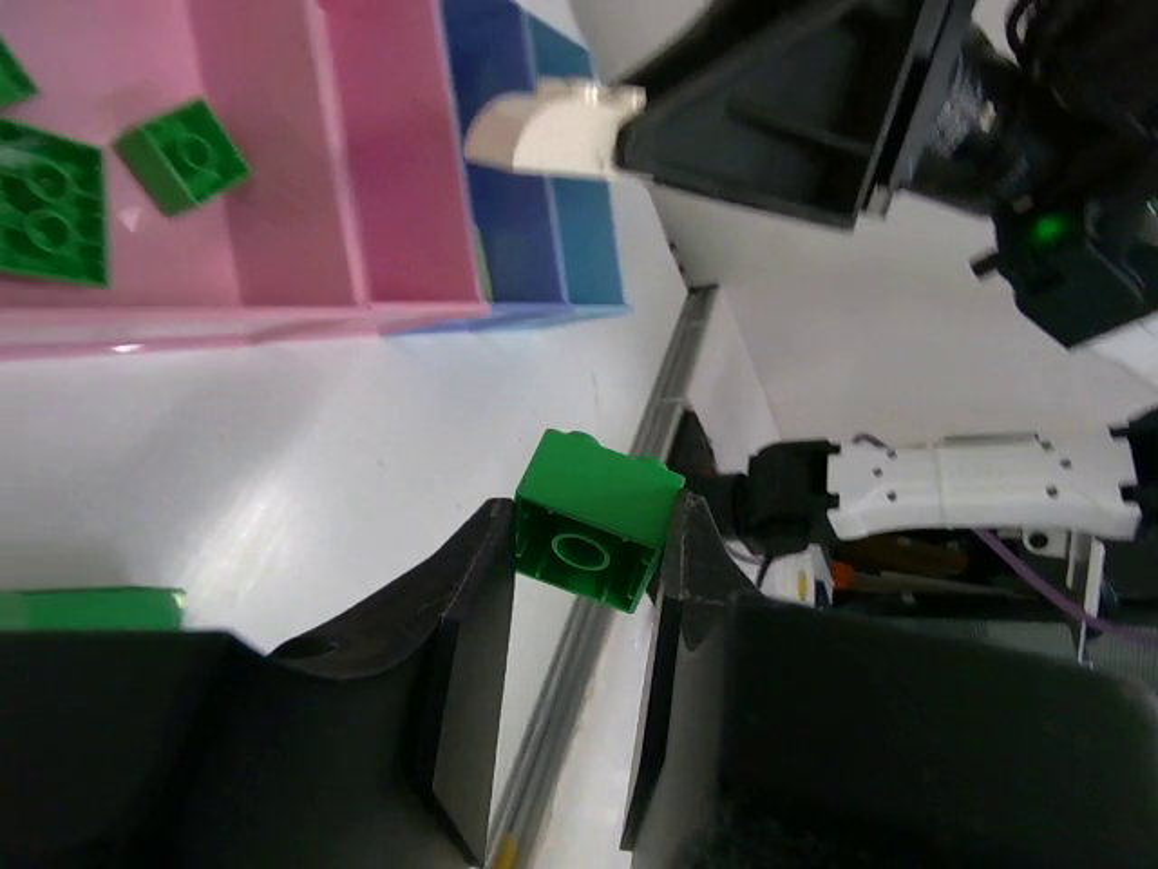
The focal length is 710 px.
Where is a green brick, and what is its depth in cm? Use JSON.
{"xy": [183, 154], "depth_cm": 26.2}
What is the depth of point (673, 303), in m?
0.714
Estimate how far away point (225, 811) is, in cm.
3.0
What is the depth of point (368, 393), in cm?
36.0
